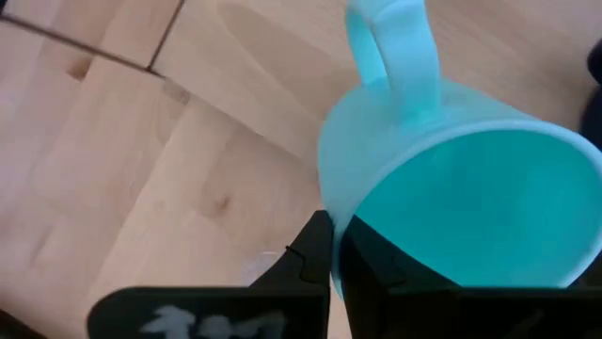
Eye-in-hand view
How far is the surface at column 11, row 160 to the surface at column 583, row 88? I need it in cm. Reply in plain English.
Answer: I get 47.0 cm.
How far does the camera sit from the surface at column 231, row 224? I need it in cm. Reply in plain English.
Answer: 27.4 cm or so.
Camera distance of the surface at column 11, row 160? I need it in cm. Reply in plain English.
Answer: That's 28.5 cm.
